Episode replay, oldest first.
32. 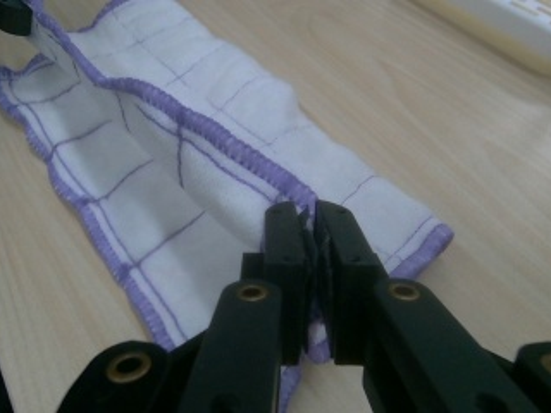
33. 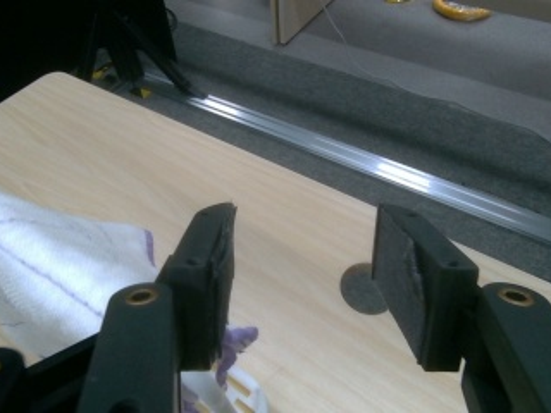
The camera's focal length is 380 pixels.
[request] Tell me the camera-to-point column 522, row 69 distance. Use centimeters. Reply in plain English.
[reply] Point column 522, row 69 sits about 150.3 cm away.
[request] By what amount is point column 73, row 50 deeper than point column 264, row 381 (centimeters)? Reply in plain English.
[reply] Around 100.7 cm, I think.
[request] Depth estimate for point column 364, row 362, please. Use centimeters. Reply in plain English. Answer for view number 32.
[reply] Somewhere near 7.6 cm.
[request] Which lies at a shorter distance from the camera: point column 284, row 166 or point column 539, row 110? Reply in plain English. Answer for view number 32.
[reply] I'd say point column 284, row 166.
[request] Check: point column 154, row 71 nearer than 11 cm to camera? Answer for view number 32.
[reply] No
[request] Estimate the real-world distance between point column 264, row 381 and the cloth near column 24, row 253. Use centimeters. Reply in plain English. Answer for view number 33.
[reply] It's about 21.5 cm.
